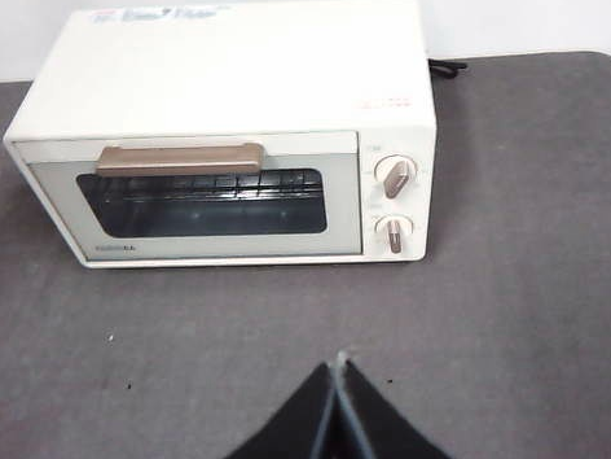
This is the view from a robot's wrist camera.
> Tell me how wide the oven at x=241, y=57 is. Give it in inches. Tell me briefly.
The oven at x=241, y=57 is approximately 14 in in width.
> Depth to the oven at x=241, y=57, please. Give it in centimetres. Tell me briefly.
Along the camera's viewing axis, the oven at x=241, y=57 is 54 cm out.
